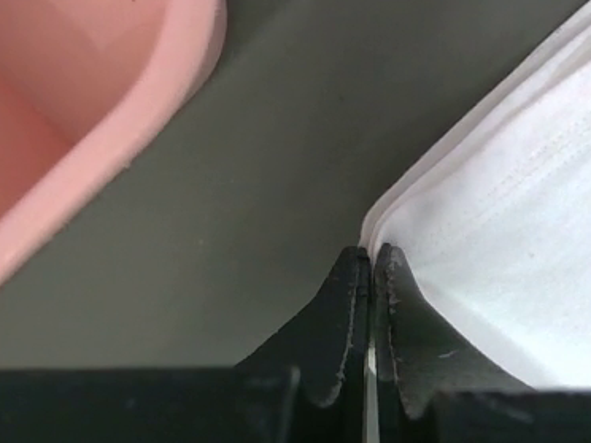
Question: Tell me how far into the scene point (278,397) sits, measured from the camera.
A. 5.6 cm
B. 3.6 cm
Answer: B

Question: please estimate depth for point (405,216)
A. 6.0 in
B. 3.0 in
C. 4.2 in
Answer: A

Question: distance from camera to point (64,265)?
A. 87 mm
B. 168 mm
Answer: B

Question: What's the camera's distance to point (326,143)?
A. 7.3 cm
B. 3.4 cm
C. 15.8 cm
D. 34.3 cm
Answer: C

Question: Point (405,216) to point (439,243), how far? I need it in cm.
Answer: 1.1 cm.

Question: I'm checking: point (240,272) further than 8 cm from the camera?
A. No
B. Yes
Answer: B

